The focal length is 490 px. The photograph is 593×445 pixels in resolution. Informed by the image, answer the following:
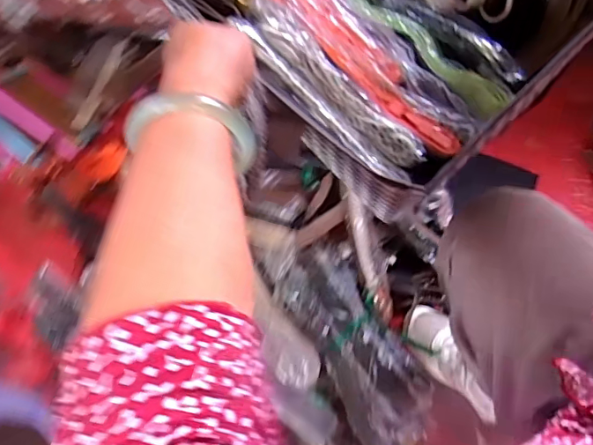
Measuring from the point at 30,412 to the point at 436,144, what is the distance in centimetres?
70.1

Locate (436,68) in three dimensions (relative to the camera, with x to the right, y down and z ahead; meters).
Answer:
(0.120, -0.132, 0.398)

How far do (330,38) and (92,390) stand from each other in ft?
1.073

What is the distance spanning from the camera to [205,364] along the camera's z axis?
0.207m

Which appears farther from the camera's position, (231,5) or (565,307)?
(231,5)

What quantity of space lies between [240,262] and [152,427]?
0.285 ft

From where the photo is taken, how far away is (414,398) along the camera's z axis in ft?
2.258

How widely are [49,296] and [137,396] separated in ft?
2.368

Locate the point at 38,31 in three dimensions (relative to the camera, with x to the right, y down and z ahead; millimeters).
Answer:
(-608, -457, 1142)

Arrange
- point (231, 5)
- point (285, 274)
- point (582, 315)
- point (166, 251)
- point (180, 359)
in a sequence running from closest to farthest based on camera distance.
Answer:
point (180, 359), point (166, 251), point (582, 315), point (231, 5), point (285, 274)

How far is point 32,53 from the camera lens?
1.128m

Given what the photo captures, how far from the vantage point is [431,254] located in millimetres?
837

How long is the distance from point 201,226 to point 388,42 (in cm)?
25.6

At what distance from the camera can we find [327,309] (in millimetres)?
723

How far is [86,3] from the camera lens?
1138 millimetres

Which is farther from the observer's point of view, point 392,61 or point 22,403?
point 22,403

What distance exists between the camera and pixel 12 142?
3.114 ft

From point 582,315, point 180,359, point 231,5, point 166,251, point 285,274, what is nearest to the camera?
point 180,359

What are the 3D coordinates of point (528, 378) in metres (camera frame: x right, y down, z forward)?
(0.190, 0.125, 0.412)

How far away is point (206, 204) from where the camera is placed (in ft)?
0.832

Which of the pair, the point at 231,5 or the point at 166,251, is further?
the point at 231,5

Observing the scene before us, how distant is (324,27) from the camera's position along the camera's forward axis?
41.3cm

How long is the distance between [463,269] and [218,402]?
0.302m
